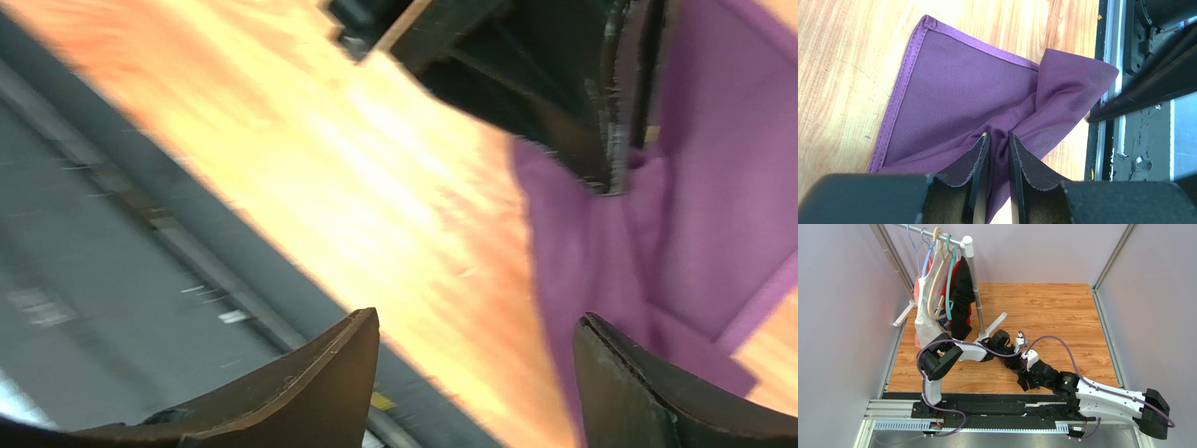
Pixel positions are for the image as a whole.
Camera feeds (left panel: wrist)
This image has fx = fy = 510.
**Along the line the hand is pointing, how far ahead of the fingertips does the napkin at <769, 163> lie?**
The napkin at <769, 163>: 66 millimetres.

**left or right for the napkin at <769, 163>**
Pretty sure it's right.

